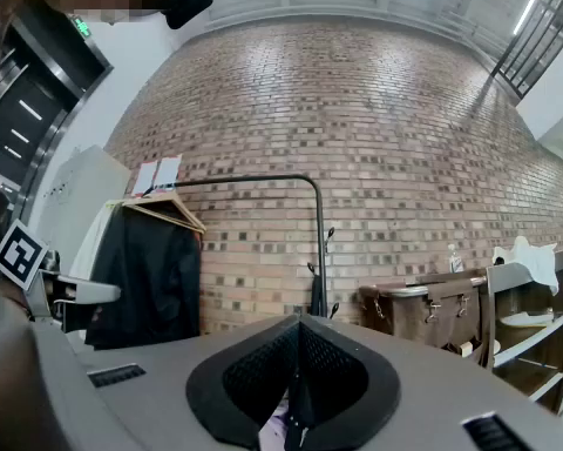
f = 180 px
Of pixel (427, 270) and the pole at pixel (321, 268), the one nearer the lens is the pole at pixel (321, 268).
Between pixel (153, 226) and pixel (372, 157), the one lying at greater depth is pixel (372, 157).
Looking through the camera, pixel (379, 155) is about 99.8 centimeters away.
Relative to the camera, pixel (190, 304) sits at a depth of 81.1 centimeters.
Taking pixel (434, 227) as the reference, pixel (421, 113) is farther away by 25.9 centimeters.
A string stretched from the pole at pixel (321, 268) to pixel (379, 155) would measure 86.0 centimeters.
